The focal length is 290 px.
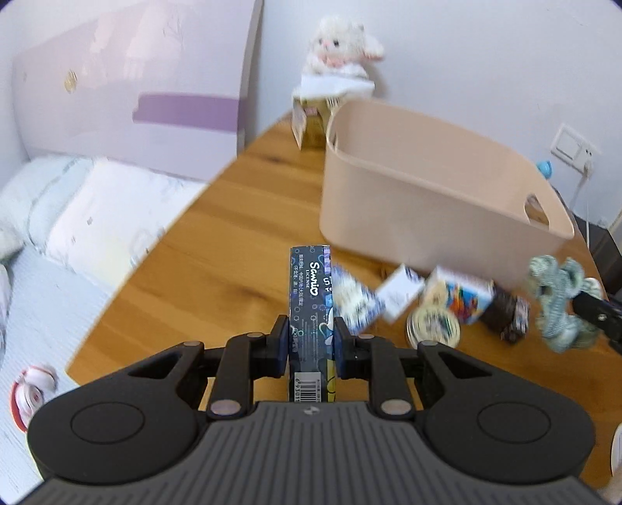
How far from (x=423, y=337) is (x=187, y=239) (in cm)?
26.4

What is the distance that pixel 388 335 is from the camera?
0.257 meters

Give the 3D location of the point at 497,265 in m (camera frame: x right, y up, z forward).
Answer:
(0.197, -0.014, 0.263)

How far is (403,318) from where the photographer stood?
27.0cm

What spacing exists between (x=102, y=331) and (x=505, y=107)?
2.731ft

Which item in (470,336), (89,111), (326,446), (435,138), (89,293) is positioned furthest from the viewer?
(89,111)

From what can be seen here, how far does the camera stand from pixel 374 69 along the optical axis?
559 millimetres

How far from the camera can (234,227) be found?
32.9 cm

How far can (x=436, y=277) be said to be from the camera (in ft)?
0.834

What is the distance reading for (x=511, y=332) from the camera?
247 mm

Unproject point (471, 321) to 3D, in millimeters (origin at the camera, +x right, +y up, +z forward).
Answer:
(168, -72, 265)

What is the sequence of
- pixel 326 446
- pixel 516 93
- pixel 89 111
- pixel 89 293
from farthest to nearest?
pixel 89 111
pixel 89 293
pixel 516 93
pixel 326 446

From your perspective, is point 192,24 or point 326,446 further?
point 192,24

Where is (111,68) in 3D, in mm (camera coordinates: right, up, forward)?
(-613, 566, 591)

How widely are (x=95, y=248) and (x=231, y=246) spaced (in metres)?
0.603

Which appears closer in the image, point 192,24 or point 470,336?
point 470,336

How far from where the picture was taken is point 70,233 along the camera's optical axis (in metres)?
0.655

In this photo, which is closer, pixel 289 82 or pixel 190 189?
pixel 289 82

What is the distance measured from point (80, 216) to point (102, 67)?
484 mm

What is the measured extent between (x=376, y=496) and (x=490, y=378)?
1.96 inches

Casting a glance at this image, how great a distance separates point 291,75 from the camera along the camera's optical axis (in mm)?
620

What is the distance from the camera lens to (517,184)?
0.348 metres

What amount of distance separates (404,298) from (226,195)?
253mm
